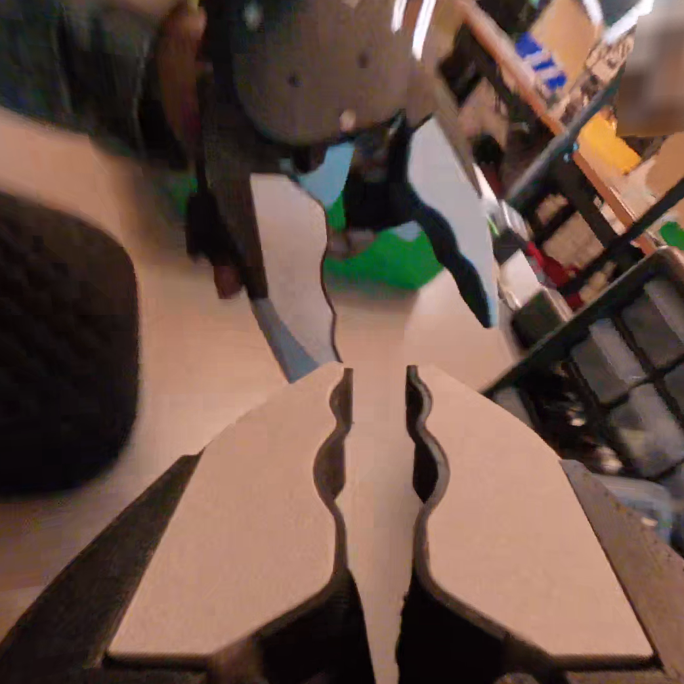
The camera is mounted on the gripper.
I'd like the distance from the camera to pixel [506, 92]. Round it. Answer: I'd say 104 inches.
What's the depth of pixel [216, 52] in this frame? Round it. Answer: The camera is 7 inches from pixel [216, 52].
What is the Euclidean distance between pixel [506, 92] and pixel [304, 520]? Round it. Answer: 116 inches or so.
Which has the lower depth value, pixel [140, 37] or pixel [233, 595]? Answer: It's pixel [233, 595].
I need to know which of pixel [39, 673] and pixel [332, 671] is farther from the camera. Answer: Pixel [332, 671] is deeper.
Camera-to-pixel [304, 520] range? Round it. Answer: Somewhere near 3 inches.
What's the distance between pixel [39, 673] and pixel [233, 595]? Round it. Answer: Somewhere around 1 inch.
